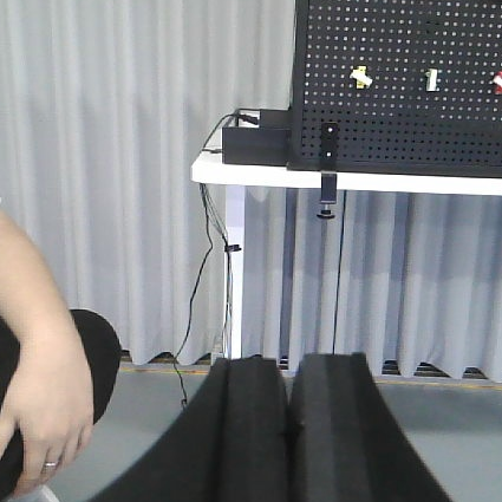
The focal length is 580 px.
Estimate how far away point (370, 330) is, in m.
1.950
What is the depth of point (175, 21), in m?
1.664
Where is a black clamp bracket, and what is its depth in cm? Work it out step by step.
Pixel: (330, 130)
Opposite edges: (326, 219), (331, 122)
Size in pixels = sqrt((331 - 326)^2 + (219 - 122)^2) = 97 px
Actual size ≈ 17.8 cm
Depth = focal length * actual size / size in pixels = 580 * 17.8 / 97 = 106.4 cm
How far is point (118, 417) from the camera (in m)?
1.747
